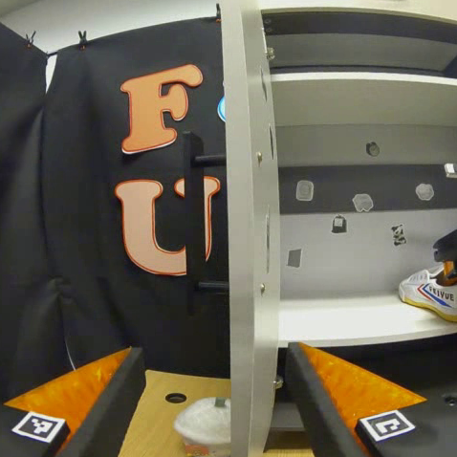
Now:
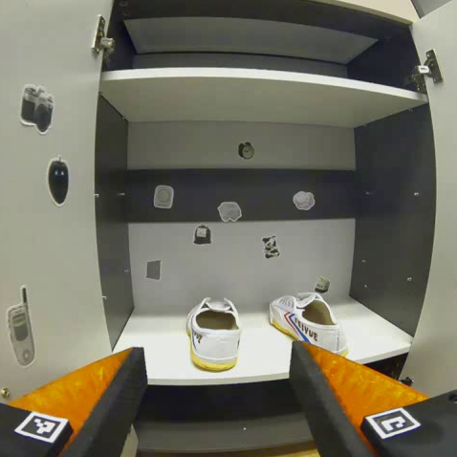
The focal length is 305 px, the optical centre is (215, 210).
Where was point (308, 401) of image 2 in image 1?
on the gripper
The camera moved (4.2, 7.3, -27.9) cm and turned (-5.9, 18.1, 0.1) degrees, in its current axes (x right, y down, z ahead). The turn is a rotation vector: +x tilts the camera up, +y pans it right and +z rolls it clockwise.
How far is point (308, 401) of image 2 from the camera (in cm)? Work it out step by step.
Same point in image 1: it moves with the camera, so can't triangulate
Depth by eye ≈ 10.5 cm
